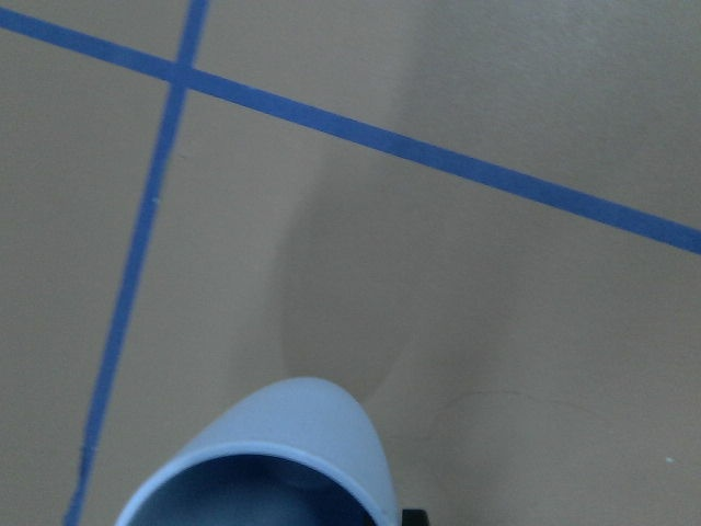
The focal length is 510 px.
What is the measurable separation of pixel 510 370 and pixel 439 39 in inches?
6.37

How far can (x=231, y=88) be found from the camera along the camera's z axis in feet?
0.837

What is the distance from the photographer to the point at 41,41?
269 mm

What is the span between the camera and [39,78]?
0.272m

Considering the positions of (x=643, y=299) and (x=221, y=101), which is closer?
(x=643, y=299)

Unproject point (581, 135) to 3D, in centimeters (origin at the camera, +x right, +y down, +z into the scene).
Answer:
(10.5, -5.8, 23.1)

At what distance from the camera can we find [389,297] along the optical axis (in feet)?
0.828

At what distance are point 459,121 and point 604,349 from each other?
0.127 metres

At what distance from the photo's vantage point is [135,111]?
0.869ft

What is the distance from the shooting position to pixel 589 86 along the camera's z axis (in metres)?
0.229

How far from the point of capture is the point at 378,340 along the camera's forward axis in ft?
0.837

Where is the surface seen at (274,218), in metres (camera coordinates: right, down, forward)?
(-0.039, -0.022, 0.258)

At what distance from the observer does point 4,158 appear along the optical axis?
280 millimetres

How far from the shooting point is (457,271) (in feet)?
0.807

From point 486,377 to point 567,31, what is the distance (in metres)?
0.165

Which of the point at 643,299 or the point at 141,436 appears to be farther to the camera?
the point at 141,436

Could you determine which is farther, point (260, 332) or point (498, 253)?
point (260, 332)

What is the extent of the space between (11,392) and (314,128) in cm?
23.3

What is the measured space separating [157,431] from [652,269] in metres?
0.266

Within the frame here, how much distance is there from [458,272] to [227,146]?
0.436 ft

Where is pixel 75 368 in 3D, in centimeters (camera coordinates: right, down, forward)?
(-15.6, 6.1, 28.5)
